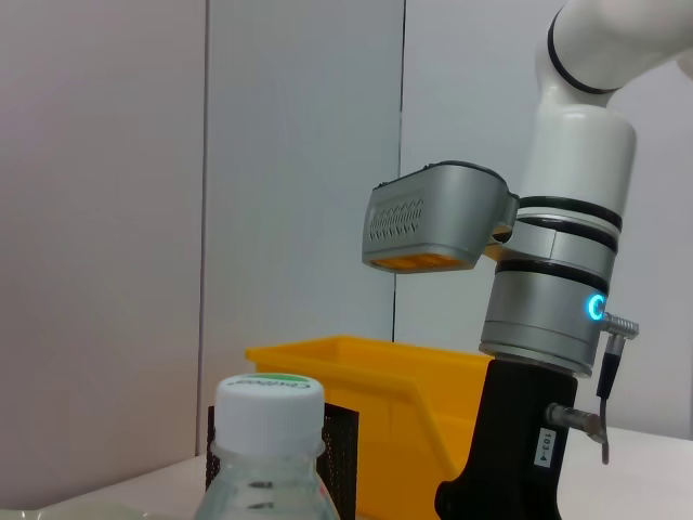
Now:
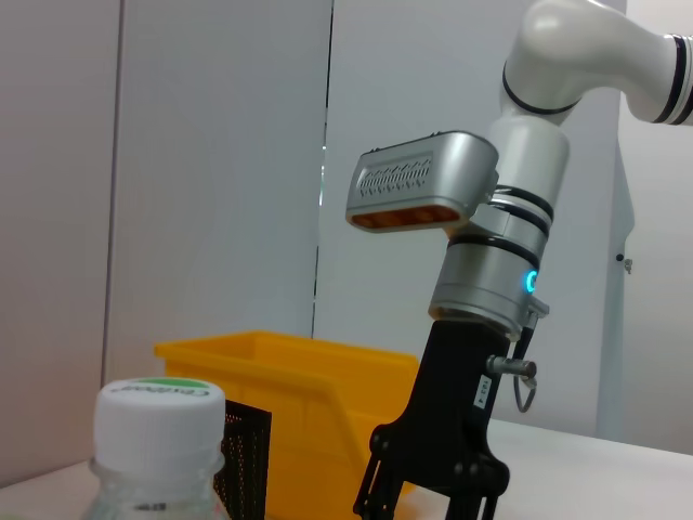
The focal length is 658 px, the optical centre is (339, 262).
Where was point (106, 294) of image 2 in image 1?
[200, 302]
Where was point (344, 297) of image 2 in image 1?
[424, 301]
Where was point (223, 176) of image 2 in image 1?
[304, 187]
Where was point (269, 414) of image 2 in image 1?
[356, 413]
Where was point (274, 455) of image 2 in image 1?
[362, 454]
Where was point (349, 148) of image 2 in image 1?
[424, 154]
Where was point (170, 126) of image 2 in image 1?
[254, 142]
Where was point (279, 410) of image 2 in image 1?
[366, 409]
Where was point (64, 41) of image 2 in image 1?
[157, 70]
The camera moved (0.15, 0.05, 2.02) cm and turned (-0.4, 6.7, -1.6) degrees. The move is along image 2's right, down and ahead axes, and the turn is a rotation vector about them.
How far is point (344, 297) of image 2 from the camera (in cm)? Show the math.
Match in image 1: (424, 301)
Lens distortion: small
Without the rotation = (424, 301) rotated by (0.4, -6.7, 1.6) degrees = (346, 297)
Disparity in x = 346 - 344 = 2 px, too small to triangulate
Estimated depth: about 97.5 cm
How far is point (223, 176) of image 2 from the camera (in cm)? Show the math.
Match in image 1: (304, 187)
Lens distortion: small
Without the rotation = (304, 187) rotated by (0.4, -6.7, 1.6) degrees = (228, 179)
Disparity in x = 228 - 223 = 5 px, too small to triangulate
Estimated depth: about 77.9 cm
